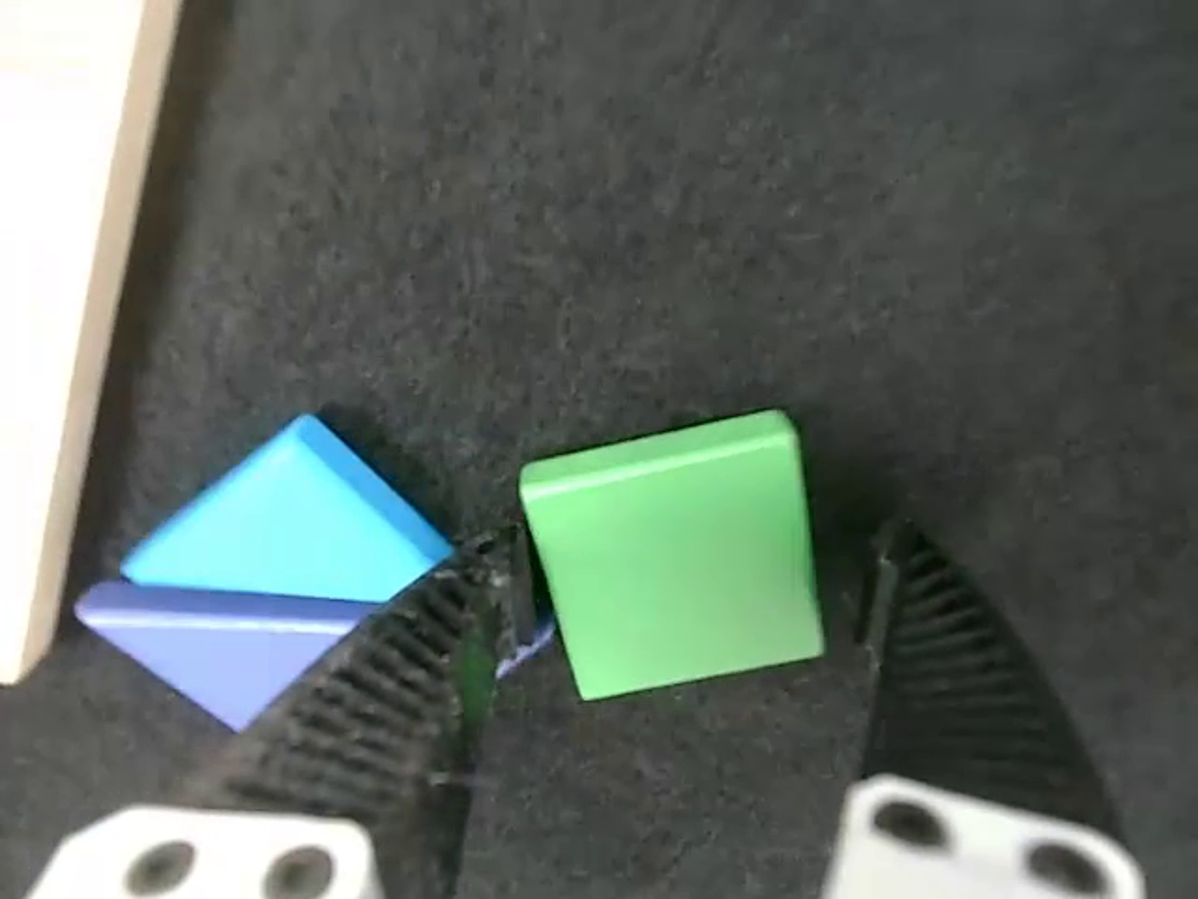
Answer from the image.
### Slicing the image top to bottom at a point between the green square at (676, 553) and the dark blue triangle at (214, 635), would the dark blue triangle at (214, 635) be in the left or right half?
left

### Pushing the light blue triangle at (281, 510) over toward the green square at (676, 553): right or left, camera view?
right

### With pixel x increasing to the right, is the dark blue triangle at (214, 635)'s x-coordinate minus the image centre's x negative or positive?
negative

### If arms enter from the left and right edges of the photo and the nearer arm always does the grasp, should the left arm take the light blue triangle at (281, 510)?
yes

